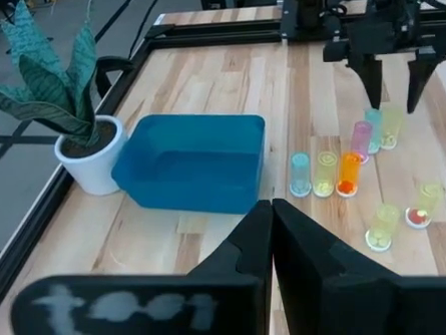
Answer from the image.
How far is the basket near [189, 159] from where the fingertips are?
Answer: 39.3 centimetres
